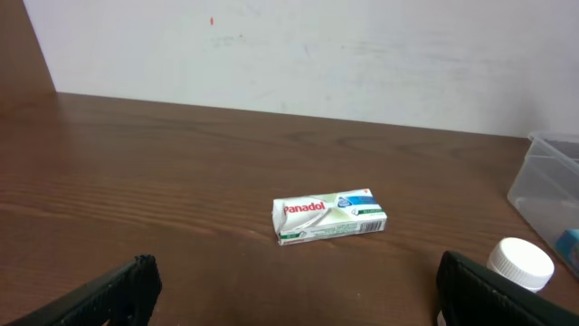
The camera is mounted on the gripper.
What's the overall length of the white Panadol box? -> Approx. 12.3 cm.
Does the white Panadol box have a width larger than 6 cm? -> No.
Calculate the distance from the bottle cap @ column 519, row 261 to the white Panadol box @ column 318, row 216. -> Approx. 17.9 cm.
